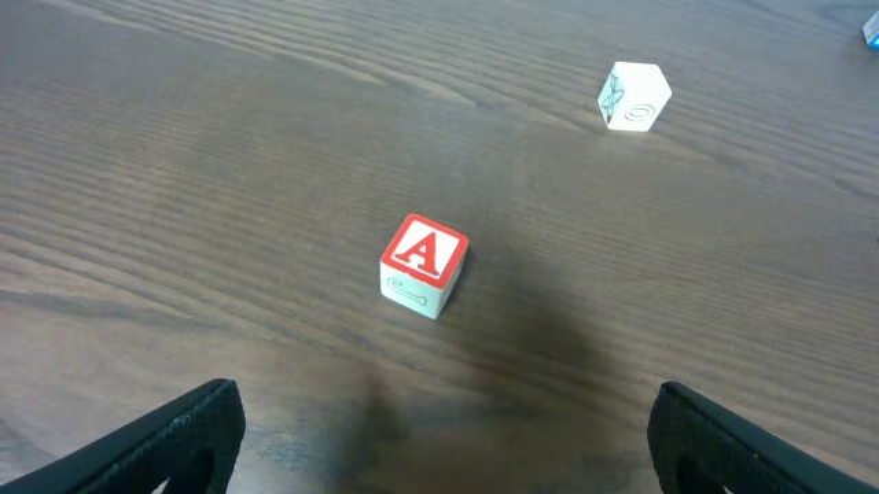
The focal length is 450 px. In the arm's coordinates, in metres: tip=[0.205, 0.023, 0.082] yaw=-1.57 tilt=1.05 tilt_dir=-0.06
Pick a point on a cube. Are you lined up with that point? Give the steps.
Cube: pixel (422, 258)
Going straight down, the gripper lands at: (413, 466)
Offset right in the image ≈ -0.001 m
Offset up in the image ≈ 0.075 m
Image right, in the arm's axes = (cos(yaw), sin(yaw)) = (cos(-1.57), sin(-1.57)) = (0.001, -1.000)
Image up, in the arm's axes = (-sin(yaw), cos(yaw)) = (1.000, 0.001)
Move = offset right · image right + offset up · image up = -0.001 · (0.001, -1.000) + 0.075 · (1.000, 0.001) = (0.075, 0.001) m
Goal = tip + move = (0.205, 0.023) + (0.075, 0.001) = (0.280, 0.024) m
Distance to move = √(0.075² + 0.001²) = 0.075 m
Lined up (within 0.02 m)? 0.075 ≥ 0.02, so no
